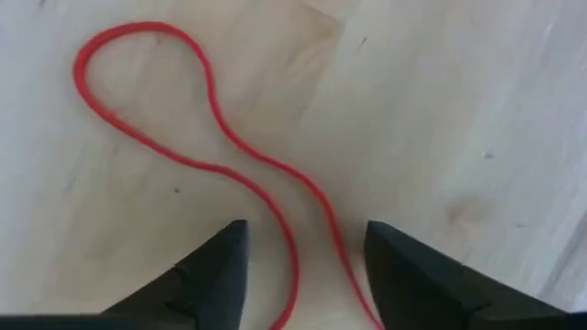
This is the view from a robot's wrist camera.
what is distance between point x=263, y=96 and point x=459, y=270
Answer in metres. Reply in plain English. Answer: Straight-line distance, point x=263, y=96 to point x=459, y=270: 0.06 metres.
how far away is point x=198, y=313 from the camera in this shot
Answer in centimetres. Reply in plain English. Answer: The distance between the lens and point x=198, y=313 is 6 centimetres.
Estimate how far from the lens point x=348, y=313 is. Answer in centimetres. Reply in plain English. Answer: The camera sees point x=348, y=313 at a depth of 10 centimetres.
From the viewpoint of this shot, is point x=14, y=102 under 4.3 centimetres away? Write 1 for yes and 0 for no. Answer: 0
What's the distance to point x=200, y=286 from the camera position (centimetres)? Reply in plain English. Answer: Looking through the camera, point x=200, y=286 is about 7 centimetres away.
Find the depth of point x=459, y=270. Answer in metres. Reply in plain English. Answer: Point x=459, y=270 sits 0.07 metres from the camera.
